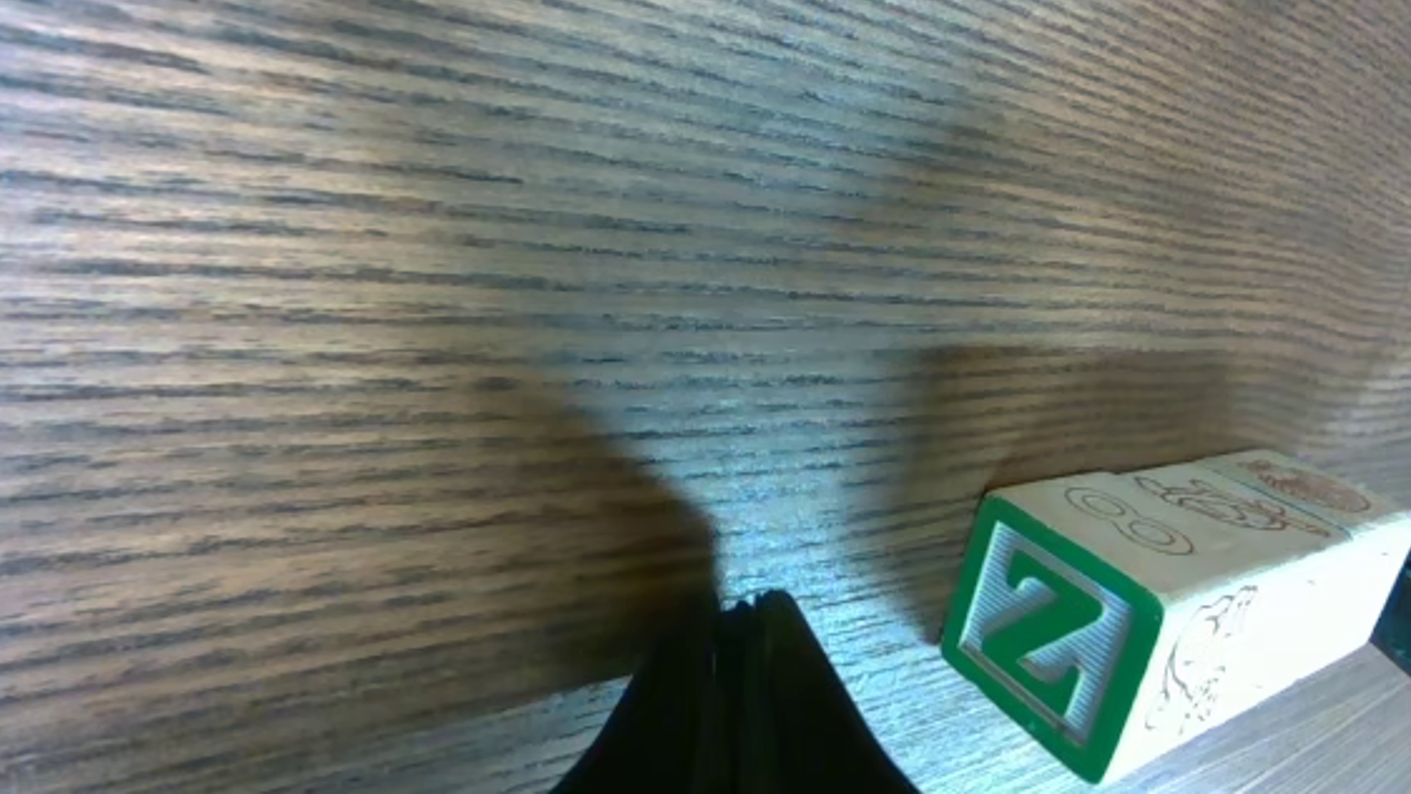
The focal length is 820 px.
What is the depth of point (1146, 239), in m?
0.125
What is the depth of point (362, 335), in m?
0.068
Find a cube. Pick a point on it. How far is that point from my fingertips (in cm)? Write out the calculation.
Where the fingertips would meet: at (739, 633), depth ≈ 9.5 cm
Cube: at (1176, 584), depth ≈ 10.5 cm
Ahead = object depth - fingertip depth = 10.5 - 9.5 = 1.0 cm
Right of the fingertips ≈ 5.6 cm
Down from the fingertips ≈ -0.3 cm
Distance = sqrt(ahead^2 + right^2 + down^2) = sqrt(1.0^2 + 5.6^2 + (-0.3)^2) = 5.7 cm
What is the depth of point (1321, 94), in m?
0.140
